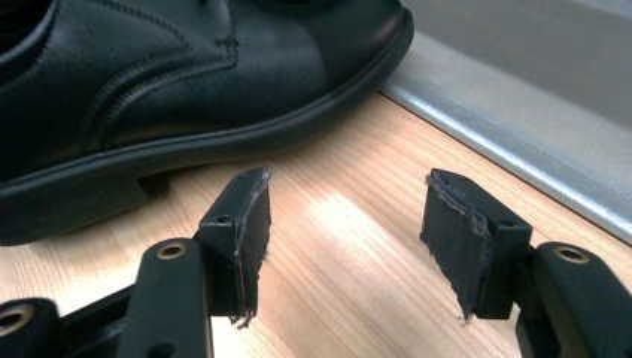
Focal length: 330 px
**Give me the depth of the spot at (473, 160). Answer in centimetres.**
about 20.7 centimetres

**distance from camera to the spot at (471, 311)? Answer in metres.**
about 0.079 metres

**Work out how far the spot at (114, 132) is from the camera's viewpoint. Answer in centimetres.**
about 15.0 centimetres

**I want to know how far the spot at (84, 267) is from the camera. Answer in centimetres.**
about 18.0 centimetres

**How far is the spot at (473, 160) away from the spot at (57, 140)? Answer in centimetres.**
about 22.6 centimetres

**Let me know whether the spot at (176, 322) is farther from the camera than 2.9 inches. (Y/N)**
N

